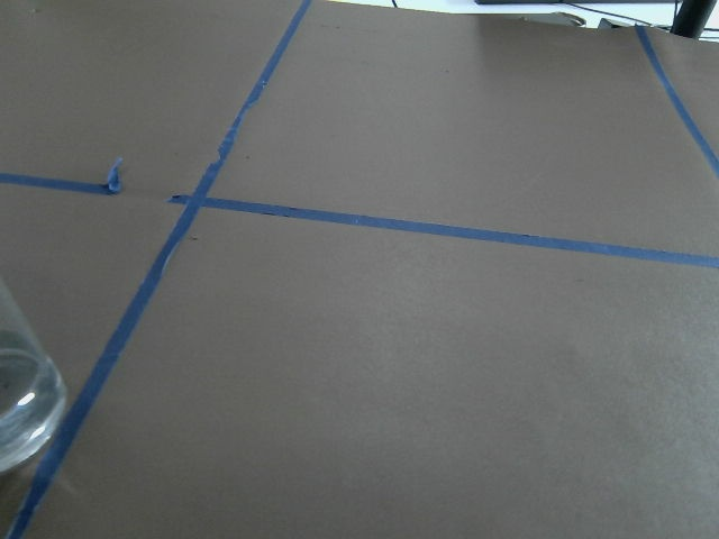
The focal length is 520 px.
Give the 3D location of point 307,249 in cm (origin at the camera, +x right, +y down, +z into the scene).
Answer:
(-3.5, -1.2, 33.9)

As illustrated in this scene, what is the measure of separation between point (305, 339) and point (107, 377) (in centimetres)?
10.3

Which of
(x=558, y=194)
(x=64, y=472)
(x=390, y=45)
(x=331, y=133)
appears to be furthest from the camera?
(x=390, y=45)

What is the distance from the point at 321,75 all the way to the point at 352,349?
32.2cm

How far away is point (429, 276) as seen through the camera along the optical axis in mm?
329

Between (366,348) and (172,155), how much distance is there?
22.9 cm

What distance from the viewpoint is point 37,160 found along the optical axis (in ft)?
1.271

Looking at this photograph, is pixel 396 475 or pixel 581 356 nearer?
pixel 396 475

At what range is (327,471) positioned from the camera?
0.240 meters

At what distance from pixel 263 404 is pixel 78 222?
189 millimetres

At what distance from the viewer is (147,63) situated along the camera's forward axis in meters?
0.503

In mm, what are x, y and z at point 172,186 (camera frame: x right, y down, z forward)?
(-136, -58, 375)

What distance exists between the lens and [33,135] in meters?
0.410

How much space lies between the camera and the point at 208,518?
0.222 m

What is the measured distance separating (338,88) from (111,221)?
249 millimetres

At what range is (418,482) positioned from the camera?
0.785ft

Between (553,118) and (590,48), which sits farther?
(590,48)

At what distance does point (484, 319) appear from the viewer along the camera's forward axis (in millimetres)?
308

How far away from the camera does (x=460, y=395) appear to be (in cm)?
27.2

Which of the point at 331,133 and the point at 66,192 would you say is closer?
the point at 66,192

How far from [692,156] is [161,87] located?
1.560 feet

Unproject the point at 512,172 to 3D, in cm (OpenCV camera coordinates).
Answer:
(12.1, -7.6, 41.5)

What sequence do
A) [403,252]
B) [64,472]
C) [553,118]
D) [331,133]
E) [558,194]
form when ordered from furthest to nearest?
1. [553,118]
2. [331,133]
3. [558,194]
4. [403,252]
5. [64,472]
